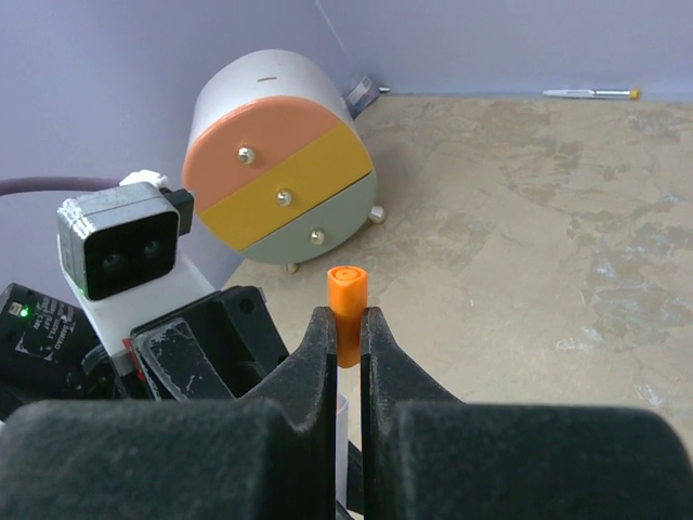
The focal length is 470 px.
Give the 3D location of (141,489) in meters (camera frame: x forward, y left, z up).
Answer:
(0.031, 0.014, -0.015)

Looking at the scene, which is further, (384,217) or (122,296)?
(384,217)

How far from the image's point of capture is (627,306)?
43.1 cm

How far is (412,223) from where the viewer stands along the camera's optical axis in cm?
64.6

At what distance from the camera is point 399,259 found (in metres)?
0.62

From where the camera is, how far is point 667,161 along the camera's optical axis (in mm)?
496

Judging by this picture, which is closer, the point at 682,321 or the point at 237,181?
the point at 682,321

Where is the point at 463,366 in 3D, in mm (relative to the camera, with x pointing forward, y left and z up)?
(482, -122, -111)

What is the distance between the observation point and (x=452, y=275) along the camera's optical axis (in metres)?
0.56

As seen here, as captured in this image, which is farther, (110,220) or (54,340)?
(54,340)

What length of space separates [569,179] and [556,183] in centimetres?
1.5

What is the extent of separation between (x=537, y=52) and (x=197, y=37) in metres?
0.49

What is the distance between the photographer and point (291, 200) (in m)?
0.60

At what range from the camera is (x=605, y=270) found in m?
0.46

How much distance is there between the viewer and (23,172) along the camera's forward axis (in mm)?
607

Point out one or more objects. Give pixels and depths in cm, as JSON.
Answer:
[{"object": "orange cap", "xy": [347, 293], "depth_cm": 13.5}]

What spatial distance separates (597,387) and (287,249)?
0.41 metres

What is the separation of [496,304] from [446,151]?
0.28m
